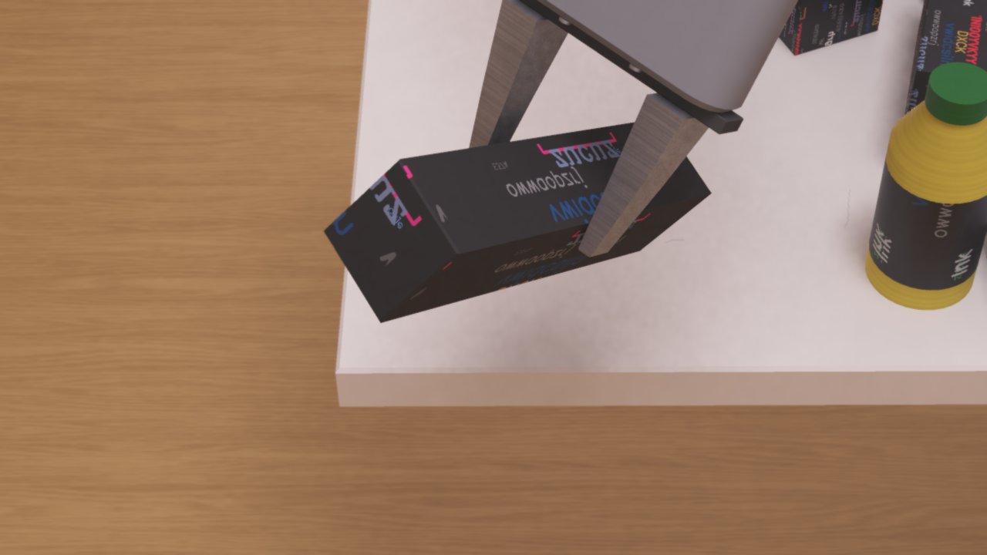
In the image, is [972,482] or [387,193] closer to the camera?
[387,193]

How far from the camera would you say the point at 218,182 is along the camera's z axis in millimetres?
2290

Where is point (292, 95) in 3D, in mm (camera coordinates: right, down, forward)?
(-269, -244, 2403)

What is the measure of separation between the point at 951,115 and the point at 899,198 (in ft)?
0.178

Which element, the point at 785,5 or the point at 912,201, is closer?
the point at 785,5

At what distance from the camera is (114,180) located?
2.295 m

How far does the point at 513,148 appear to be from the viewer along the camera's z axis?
26.19 inches

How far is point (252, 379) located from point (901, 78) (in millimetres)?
1176

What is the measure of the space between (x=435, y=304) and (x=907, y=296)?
1.127ft

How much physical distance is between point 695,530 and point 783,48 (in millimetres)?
952

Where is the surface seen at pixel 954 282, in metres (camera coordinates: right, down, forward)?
(0.230, 0.002, 0.896)

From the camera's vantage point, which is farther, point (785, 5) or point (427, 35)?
point (427, 35)

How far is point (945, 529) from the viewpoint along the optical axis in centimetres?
190.7

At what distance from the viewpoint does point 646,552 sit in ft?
6.211

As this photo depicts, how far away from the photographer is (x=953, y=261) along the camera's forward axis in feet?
2.898

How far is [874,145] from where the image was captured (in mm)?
992

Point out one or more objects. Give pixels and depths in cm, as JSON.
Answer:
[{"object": "box", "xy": [492, 218], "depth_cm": 62.8}]

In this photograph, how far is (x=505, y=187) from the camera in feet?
2.119
